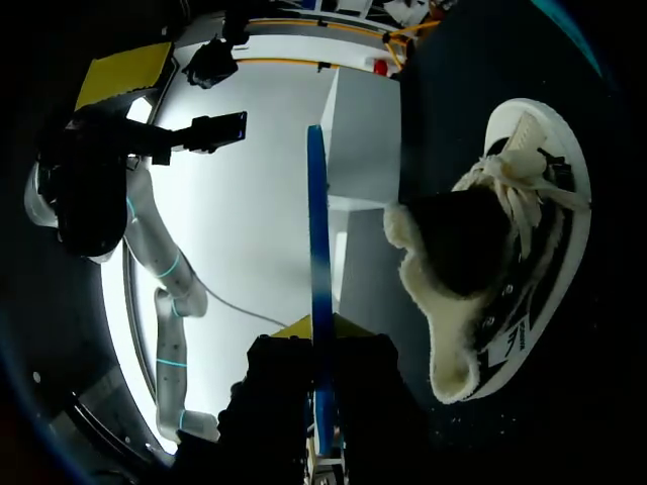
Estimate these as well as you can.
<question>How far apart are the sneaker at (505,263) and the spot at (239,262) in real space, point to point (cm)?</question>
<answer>160.1 cm</answer>
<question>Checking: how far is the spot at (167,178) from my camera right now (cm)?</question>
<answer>139.7 cm</answer>
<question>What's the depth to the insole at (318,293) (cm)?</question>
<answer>8.4 cm</answer>
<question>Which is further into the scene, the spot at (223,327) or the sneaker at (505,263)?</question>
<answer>the spot at (223,327)</answer>
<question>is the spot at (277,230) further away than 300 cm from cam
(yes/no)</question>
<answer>no</answer>
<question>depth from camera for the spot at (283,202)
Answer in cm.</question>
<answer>153.6 cm</answer>
